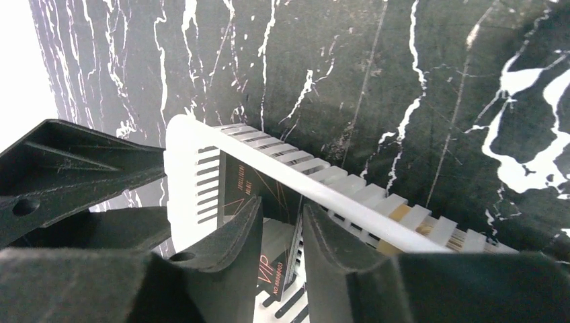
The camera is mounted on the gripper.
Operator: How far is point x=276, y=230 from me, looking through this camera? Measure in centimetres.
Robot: Roughly 15.7 centimetres
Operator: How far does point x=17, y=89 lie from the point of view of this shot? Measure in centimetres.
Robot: Roughly 43.1 centimetres
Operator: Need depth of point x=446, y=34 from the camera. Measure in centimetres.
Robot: Roughly 9.7 centimetres
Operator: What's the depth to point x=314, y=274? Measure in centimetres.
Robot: Roughly 9.4 centimetres
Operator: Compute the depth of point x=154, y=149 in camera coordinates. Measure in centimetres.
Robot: Roughly 18.1 centimetres
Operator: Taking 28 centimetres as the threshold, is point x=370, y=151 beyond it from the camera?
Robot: No
